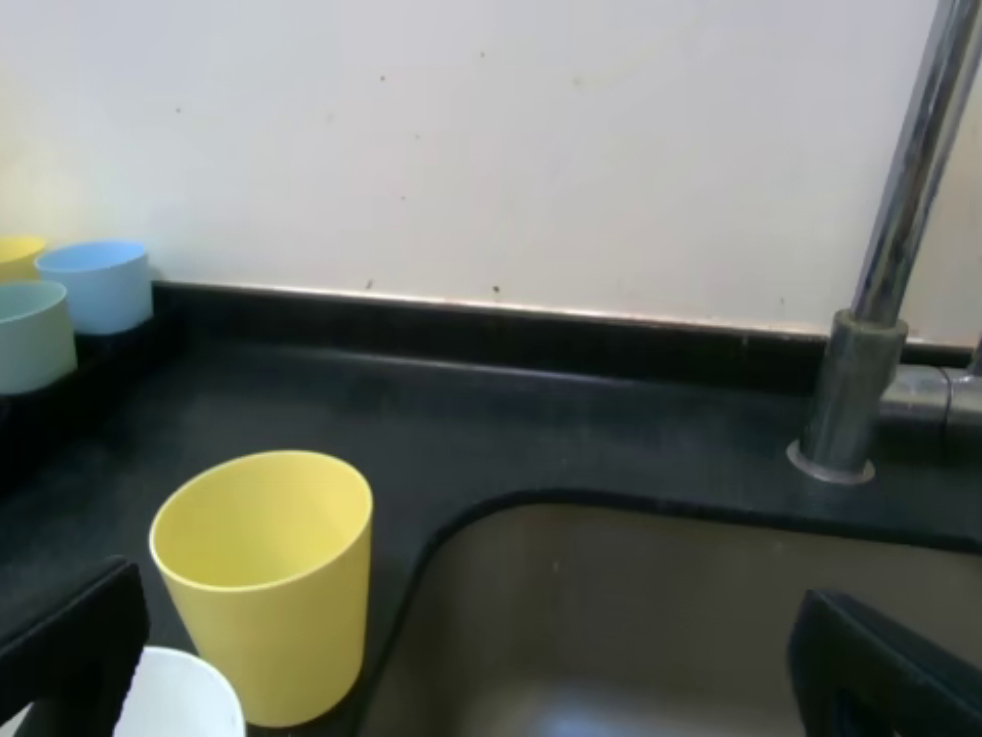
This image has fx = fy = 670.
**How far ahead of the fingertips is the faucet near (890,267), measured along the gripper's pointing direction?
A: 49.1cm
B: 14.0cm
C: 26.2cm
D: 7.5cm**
C

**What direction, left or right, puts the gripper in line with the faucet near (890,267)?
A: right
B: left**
A

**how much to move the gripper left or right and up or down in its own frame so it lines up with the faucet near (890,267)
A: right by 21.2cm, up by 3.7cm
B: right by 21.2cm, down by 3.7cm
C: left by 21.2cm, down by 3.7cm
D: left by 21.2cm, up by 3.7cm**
B

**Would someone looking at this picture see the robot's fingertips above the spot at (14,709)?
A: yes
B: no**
A

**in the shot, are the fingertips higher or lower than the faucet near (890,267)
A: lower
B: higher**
A

